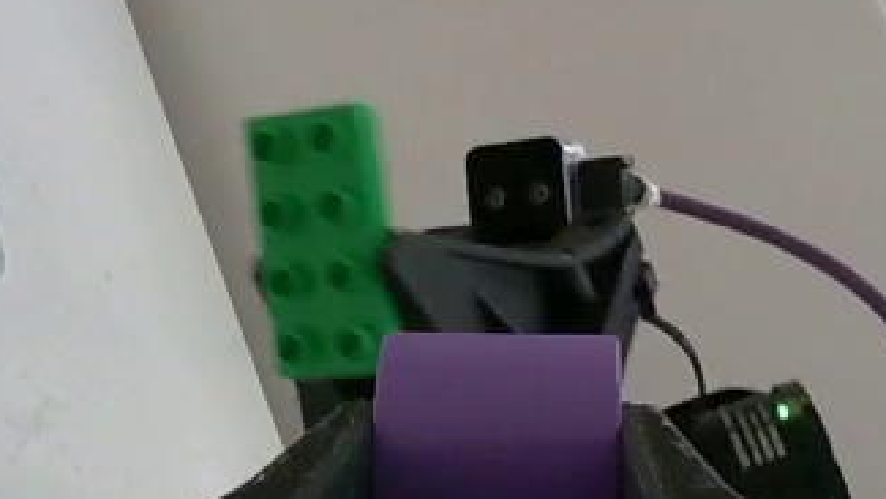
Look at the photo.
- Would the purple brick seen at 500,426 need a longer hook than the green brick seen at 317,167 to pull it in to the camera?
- no
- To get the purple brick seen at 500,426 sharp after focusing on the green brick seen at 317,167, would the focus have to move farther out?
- no
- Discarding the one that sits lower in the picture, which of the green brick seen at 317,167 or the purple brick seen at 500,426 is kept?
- the green brick
